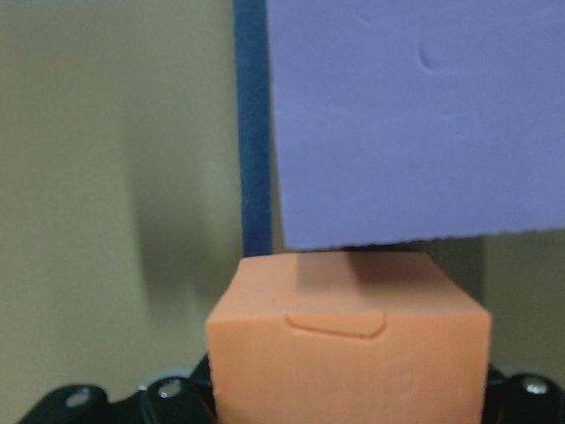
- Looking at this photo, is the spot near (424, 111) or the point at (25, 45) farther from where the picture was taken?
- The point at (25, 45).
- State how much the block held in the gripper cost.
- I can't tell its price from a photo.
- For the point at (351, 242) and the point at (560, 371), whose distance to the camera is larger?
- The point at (560, 371).
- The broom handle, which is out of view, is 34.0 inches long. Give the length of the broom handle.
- The broom handle is 34.0 inches long.
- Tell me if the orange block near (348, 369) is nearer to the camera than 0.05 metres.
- No.
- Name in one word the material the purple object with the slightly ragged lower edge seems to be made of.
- Foam
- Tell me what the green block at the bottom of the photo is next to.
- That block is orange, not green.
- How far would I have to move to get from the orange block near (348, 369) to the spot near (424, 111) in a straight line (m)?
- 0.057 metres.
